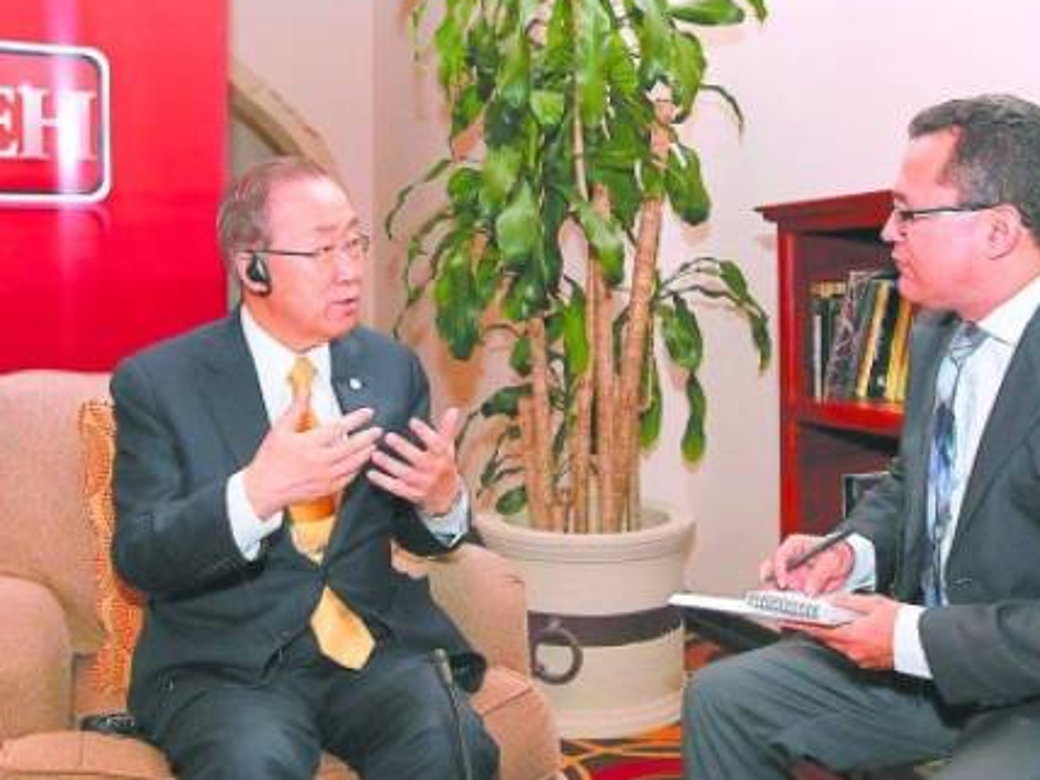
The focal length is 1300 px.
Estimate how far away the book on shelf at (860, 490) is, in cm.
269.1
